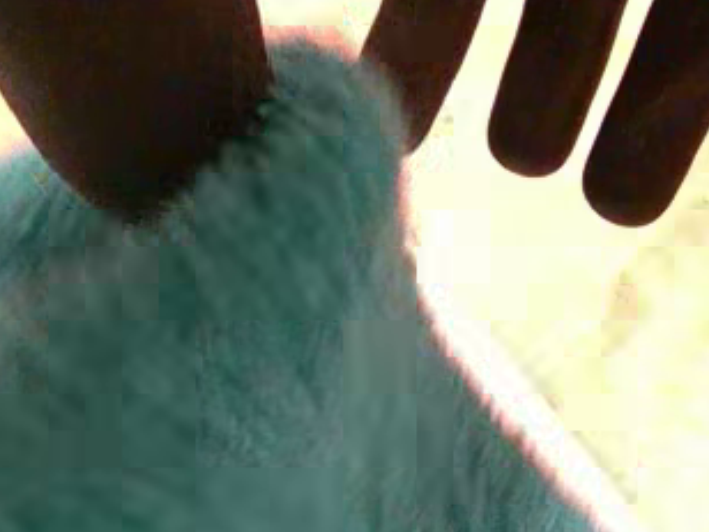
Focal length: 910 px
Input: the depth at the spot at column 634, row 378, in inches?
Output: 27.4 inches.
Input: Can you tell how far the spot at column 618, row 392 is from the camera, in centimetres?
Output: 70.2 centimetres.
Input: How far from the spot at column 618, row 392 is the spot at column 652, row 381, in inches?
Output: 1.2 inches.
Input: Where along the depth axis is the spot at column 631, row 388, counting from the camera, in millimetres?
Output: 696 millimetres.
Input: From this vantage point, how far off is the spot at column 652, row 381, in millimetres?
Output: 685 millimetres.
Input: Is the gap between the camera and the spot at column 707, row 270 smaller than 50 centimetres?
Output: No.
